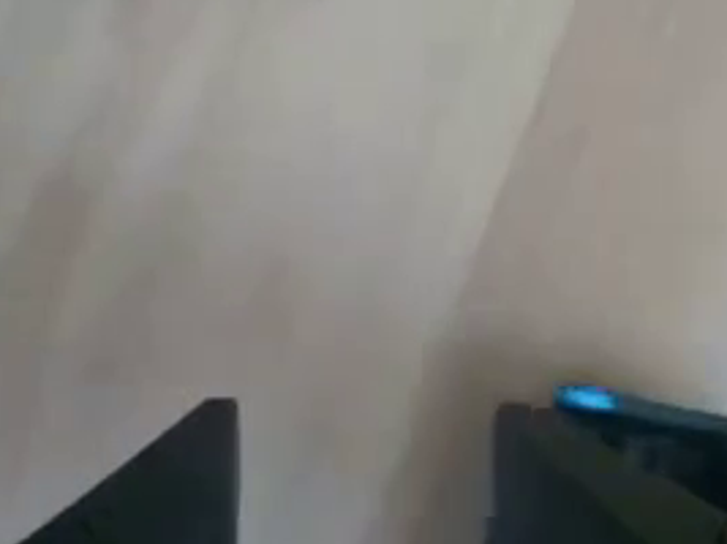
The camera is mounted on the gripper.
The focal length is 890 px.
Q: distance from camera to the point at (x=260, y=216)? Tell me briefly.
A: It's 12.9 cm away.
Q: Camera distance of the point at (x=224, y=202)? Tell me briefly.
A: About 12.6 cm from the camera.
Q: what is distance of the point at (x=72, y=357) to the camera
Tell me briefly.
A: I'd estimate 12.0 cm.
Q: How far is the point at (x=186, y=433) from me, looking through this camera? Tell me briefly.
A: Around 9.0 cm.
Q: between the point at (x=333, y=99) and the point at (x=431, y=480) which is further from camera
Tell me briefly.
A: The point at (x=431, y=480) is further.
